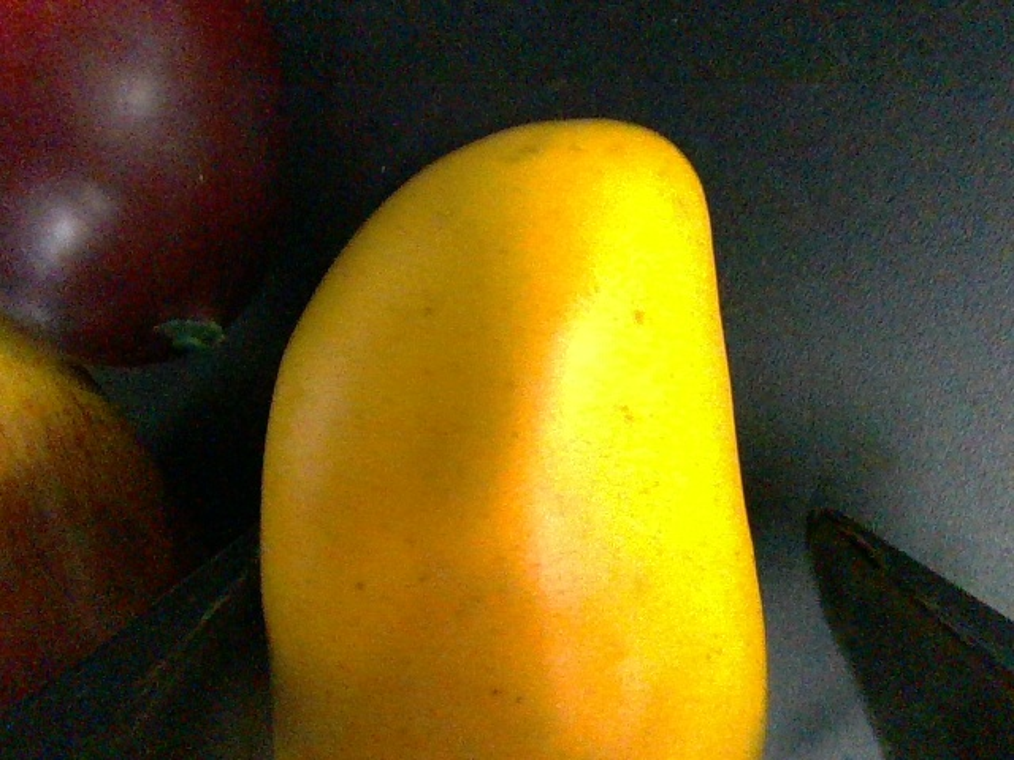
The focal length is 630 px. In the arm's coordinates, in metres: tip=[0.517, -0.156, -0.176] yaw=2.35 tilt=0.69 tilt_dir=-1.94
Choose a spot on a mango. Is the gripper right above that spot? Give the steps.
Mango: at (507, 459)
Where the gripper would land: (557, 529)
Error right in the picture ≈ 0.005 m (measured parallel to the ground, though from here the point appears left of the landing spot)
Error up in the picture ≈ 0.012 m
Picture right, in the arm's axes = (cos(yaw), sin(yaw)) = (cos(2.35), sin(2.35)) = (-0.703, 0.711)
Picture up, in the arm's axes = (-sin(yaw), cos(yaw)) = (-0.711, -0.703)
Move = error right × picture right + error up × picture up = 0.005 × (-0.703, 0.711) + 0.012 × (-0.711, -0.703) = (-0.012, -0.005) m
Goal = tip + move = (0.517, -0.156) + (-0.012, -0.005) = (0.505, -0.161) m
Length of the move = √((-0.012)² + (-0.005)²) = 0.013 m
Lined up (within 0.02 m)? 0.013 < 0.02, so yes
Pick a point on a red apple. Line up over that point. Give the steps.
Red apple: at (129, 160)
Where the gripper would land: (557, 529)
Error right in the picture ≈ -0.037 m
Error up in the picture ≈ 0.044 m
Picture right, in the arm's axes = (cos(yaw), sin(yaw)) = (cos(2.35), sin(2.35)) = (-0.703, 0.711)
Picture up, in the arm's axes = (-sin(yaw), cos(yaw)) = (-0.711, -0.703)
Move = error right × picture right + error up × picture up = -0.037 × (-0.703, 0.711) + 0.044 × (-0.711, -0.703) = (-0.005, -0.057) m
Goal = tip + move = (0.517, -0.156) + (-0.005, -0.057) = (0.512, -0.213) m
Length of the move = √((-0.005)² + (-0.057)²) = 0.057 m
Lined up to begin with (within 0.02 m)? 0.057 ≥ 0.02, so no
